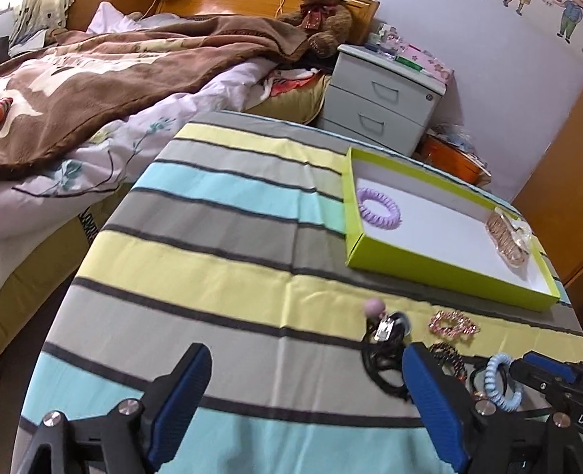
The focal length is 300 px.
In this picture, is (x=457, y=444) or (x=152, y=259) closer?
(x=457, y=444)

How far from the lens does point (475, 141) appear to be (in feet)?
4.004

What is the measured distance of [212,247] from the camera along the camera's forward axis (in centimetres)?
21.1

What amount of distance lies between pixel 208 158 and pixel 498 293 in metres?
0.324

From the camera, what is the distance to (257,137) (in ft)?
1.149

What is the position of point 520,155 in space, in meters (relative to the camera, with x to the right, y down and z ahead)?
(1.143, -0.453, 1.124)

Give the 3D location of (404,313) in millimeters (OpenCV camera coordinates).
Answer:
(81, 54, 195)

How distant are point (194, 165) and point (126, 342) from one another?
189 millimetres

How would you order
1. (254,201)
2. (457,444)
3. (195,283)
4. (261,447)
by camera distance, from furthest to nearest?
(254,201) > (195,283) > (261,447) > (457,444)

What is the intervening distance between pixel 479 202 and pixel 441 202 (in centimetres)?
5.9

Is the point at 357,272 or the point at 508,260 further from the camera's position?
the point at 508,260

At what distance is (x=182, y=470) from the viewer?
0.342 ft

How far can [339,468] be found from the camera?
4.76 inches

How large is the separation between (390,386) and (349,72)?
104.3 centimetres

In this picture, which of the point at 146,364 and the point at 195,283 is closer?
the point at 146,364

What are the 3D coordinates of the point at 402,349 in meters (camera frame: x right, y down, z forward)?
(0.075, 0.075, 0.180)

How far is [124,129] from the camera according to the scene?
416 mm

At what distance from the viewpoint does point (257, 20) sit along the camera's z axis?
91.6 cm

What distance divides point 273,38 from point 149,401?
1157 mm

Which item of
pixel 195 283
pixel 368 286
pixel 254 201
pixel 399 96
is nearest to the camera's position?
pixel 195 283

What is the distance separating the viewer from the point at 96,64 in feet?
2.162

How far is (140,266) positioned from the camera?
18.5cm

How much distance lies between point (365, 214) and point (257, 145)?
153 mm
